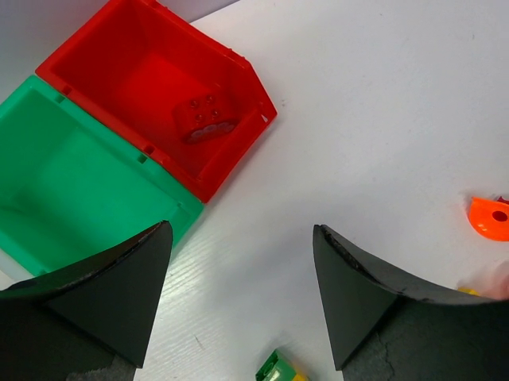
how far in front of the tool tip is the red plastic bin seen at <170, 89>, along the approach
In cm, please. Leave out the unit. 22.8
Sideways move to line up with the green plastic bin seen at <80, 190>, please. In cm, please. Leave out the unit. Positive means left. +17.3
Give me the side offset to the red plastic bin seen at <170, 89>, measured from the fingertips. In cm, please. Leave out the unit. Positive means left. +9.0
Robot, how far forward along the approach axis is the green plastic bin seen at <80, 190> from your fingertips, in cm? Leave out the unit. 12.0
